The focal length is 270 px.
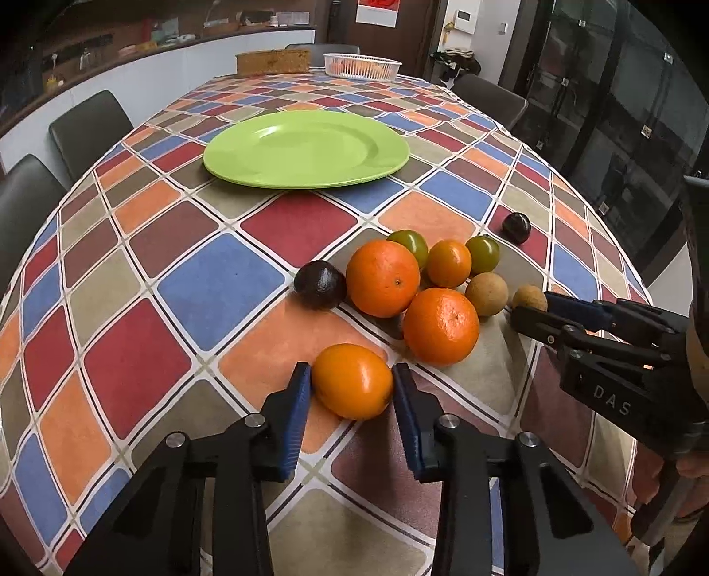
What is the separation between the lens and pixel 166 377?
11.8cm

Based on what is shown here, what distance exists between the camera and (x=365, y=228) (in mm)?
198

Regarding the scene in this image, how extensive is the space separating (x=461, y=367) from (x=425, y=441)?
83 mm

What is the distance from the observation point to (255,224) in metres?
0.189

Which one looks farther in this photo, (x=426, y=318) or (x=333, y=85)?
(x=333, y=85)

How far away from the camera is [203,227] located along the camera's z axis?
0.603 ft

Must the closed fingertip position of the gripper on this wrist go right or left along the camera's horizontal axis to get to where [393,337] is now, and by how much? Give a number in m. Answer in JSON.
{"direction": "right", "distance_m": 0.023}

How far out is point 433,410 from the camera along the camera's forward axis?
83 millimetres

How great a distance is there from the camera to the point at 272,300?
0.153m

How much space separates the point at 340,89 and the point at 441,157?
15.95 inches

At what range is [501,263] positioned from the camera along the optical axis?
0.642 feet

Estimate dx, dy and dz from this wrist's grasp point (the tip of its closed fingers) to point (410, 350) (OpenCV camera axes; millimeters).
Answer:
(29, -11, 1)

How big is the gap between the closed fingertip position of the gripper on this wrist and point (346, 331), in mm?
25

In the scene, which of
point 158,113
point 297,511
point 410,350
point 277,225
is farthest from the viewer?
point 158,113

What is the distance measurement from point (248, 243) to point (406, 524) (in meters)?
0.192

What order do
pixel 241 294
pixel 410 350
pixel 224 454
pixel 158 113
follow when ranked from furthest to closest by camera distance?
pixel 158 113 > pixel 241 294 > pixel 410 350 > pixel 224 454

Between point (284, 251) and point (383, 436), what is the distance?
0.423 feet

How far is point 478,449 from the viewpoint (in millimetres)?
60

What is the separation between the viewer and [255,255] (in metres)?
0.172

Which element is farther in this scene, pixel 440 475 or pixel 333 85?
pixel 333 85

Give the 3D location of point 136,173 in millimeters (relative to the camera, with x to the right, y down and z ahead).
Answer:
(-274, -163, 236)

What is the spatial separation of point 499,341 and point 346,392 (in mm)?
108

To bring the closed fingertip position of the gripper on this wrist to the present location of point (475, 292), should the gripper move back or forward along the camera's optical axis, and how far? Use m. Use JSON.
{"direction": "forward", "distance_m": 0.022}

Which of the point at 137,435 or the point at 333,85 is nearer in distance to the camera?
the point at 137,435

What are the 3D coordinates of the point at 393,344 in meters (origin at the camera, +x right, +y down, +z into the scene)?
(0.023, 0.023, 0.146)

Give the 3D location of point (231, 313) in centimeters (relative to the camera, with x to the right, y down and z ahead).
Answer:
(-6.8, 0.7, 14.5)
